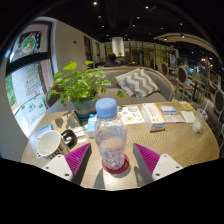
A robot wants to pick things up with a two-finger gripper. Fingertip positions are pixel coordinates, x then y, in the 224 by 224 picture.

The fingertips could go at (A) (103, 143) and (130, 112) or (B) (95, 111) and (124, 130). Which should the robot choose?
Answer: B

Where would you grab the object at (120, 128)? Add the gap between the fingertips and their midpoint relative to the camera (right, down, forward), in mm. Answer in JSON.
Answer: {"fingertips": [[90, 125], [127, 120]], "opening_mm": 59, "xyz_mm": [-6, 18, 135]}

